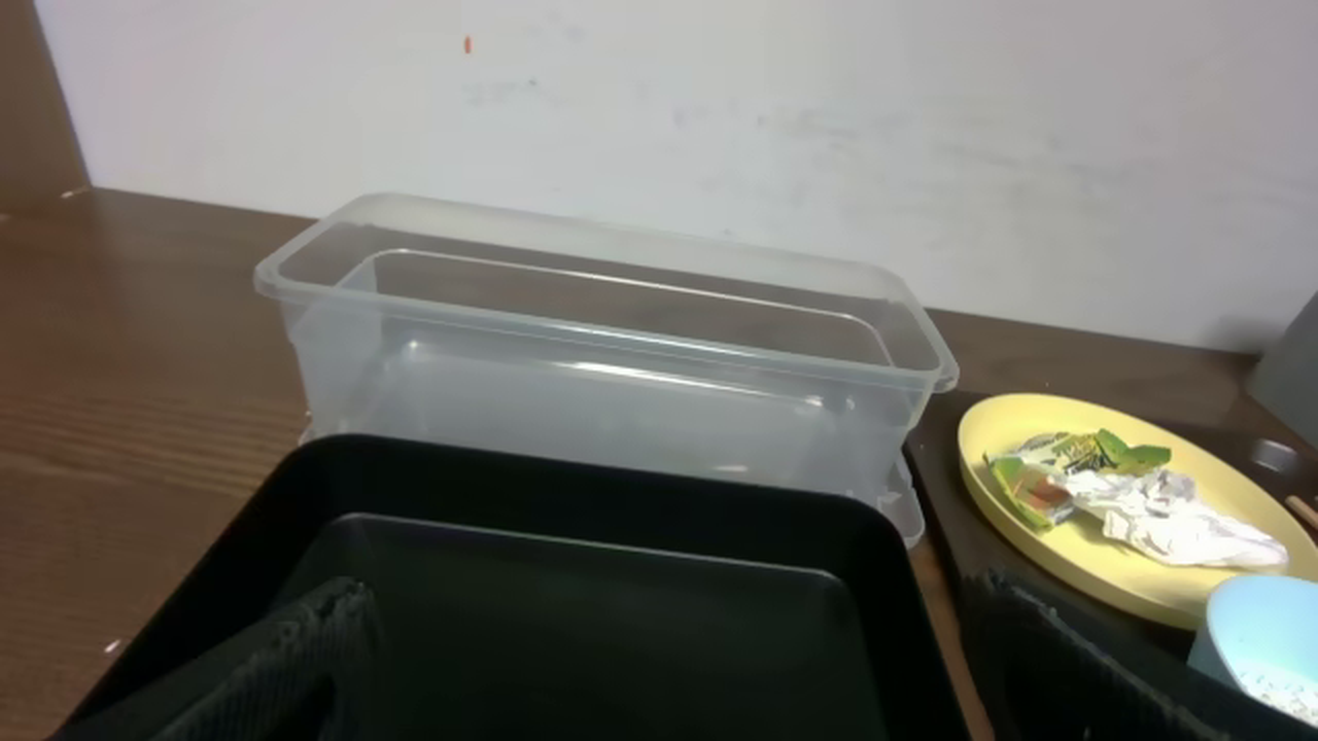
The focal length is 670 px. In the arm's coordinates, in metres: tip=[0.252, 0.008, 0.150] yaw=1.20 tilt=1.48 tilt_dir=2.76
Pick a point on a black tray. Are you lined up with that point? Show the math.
Black tray: pixel (614, 604)
Where the gripper would land, going straight down: below the image
Error right in the image ≈ 0.004 m
Error up in the image ≈ 0.133 m
Image right, in the arm's axes = (cos(yaw), sin(yaw)) = (cos(1.20), sin(1.20)) = (0.362, 0.932)
Image up, in the arm's axes = (-sin(yaw), cos(yaw)) = (-0.932, 0.362)
Move = error right × image right + error up × image up = 0.004 × (0.362, 0.932) + 0.133 × (-0.932, 0.362) = (-0.123, 0.052) m
Target = tip + move = (0.252, 0.008) + (-0.123, 0.052) = (0.129, 0.060) m
Distance to move = √((-0.123)² + 0.052²) = 0.134 m
Lined up (within 0.02 m)? 0.134 ≥ 0.02, so no
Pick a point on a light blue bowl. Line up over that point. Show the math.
Light blue bowl: pixel (1257, 630)
Where the gripper would land, going straight down: below the image
Error right in the image ≈ 0.282 m
Error up in the image ≈ 0.126 m
Image right, in the arm's axes = (cos(yaw), sin(yaw)) = (cos(1.20), sin(1.20)) = (0.362, 0.932)
Image up, in the arm's axes = (-sin(yaw), cos(yaw)) = (-0.932, 0.362)
Move = error right × image right + error up × image up = 0.282 × (0.362, 0.932) + 0.126 × (-0.932, 0.362) = (-0.015, 0.308) m
Target = tip + move = (0.252, 0.008) + (-0.015, 0.308) = (0.237, 0.316) m
Distance to move = √((-0.015)² + 0.308²) = 0.308 m
Lined up before the move (within 0.02 m)? 0.308 ≥ 0.02, so no
